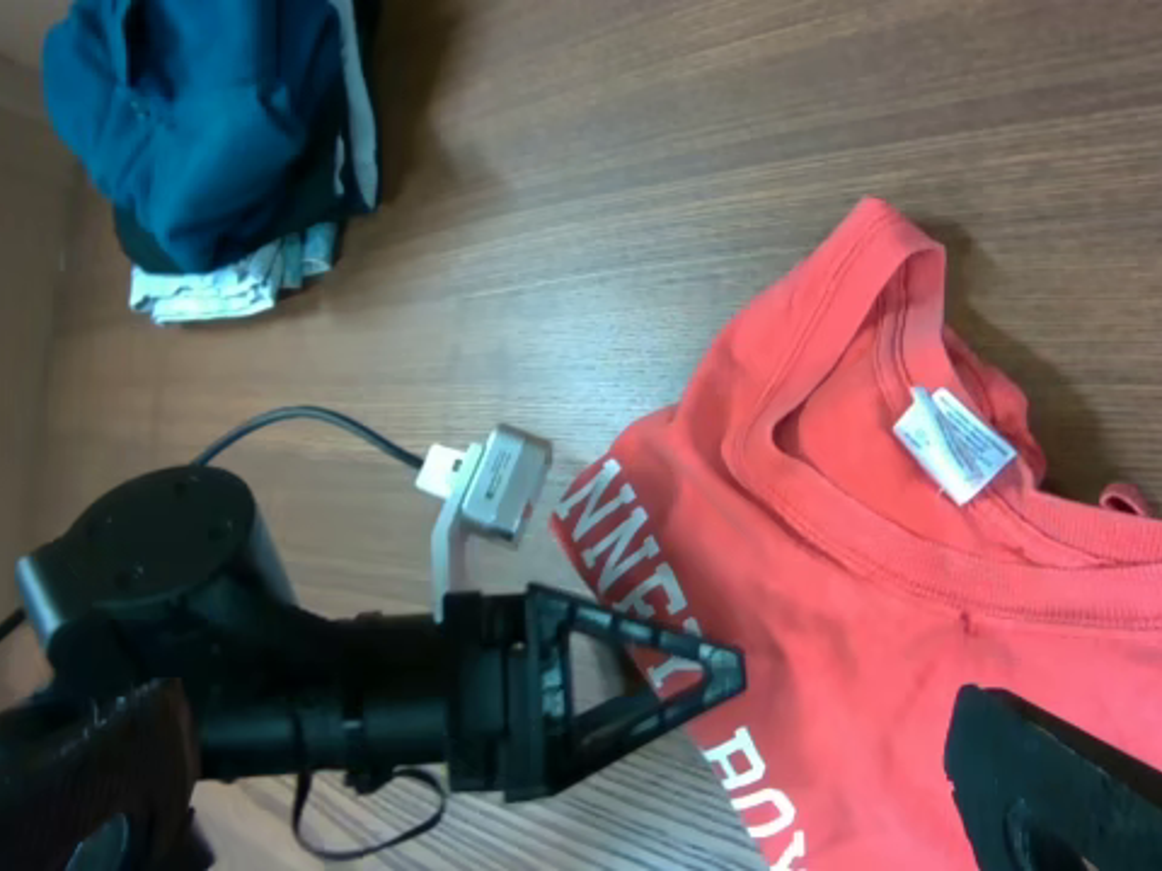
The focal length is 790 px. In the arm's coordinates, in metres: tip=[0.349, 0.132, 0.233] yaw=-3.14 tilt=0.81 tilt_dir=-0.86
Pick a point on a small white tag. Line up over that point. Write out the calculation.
Small white tag: pixel (959, 448)
Where the gripper would land: (940, 615)
Gap right in the image ≈ 0.011 m
Gap up in the image ≈ 0.056 m
Image right, in the arm's axes = (cos(yaw), sin(yaw)) = (cos(-3.14), sin(-3.14)) = (-1.000, -0.002)
Image up, in the arm's axes = (-sin(yaw), cos(yaw)) = (0.002, -1.000)
Move = gap right × image right + gap up × image up = 0.011 × (-1.000, -0.002) + 0.056 × (0.002, -1.000) = (-0.011, -0.056) m
Target = tip + move = (0.349, 0.132) + (-0.011, -0.056) = (0.338, 0.076) m
Distance to move = √((-0.011)² + (-0.056)²) = 0.057 m
Already lined up (within 0.02 m)? 0.057 ≥ 0.02, so no
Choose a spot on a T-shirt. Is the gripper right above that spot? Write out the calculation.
T-shirt: pixel (758, 528)
Where the gripper would land: (940, 615)
Gap right in the image ≈ -0.064 m
Gap up in the image ≈ 0.030 m
Image right, in the arm's axes = (cos(yaw), sin(yaw)) = (cos(-3.14), sin(-3.14)) = (-1.000, -0.002)
Image up, in the arm's axes = (-sin(yaw), cos(yaw)) = (0.002, -1.000)
Move = gap right × image right + gap up × image up = -0.064 × (-1.000, -0.002) + 0.030 × (0.002, -1.000) = (0.064, -0.030) m
Target = tip + move = (0.349, 0.132) + (0.064, -0.030) = (0.413, 0.102) m
Distance to move = √(0.064² + (-0.030)²) = 0.071 m
Lined up (within 0.02 m)? 0.071 ≥ 0.02, so no
